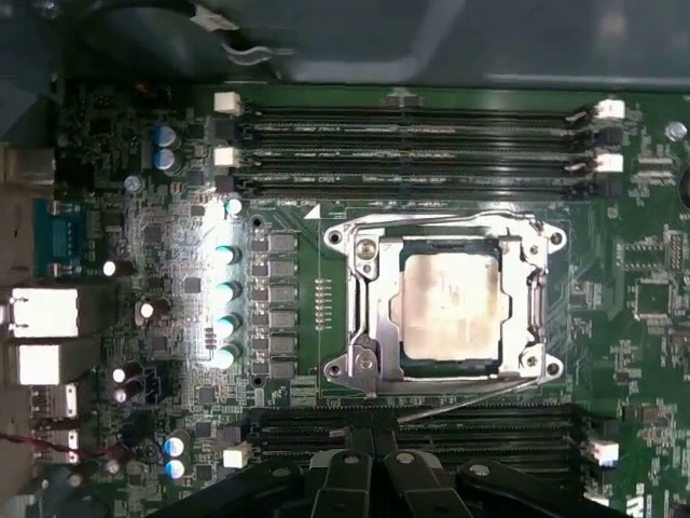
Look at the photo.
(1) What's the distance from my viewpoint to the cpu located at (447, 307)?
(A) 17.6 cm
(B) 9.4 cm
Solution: A
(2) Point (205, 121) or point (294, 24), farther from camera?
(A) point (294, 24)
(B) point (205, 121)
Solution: B
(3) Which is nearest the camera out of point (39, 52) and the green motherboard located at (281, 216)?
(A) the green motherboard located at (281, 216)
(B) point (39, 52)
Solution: B
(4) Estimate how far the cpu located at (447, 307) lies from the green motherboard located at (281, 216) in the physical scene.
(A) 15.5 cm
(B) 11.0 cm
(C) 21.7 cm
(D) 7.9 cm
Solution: D
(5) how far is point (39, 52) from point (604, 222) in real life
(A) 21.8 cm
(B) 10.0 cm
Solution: A
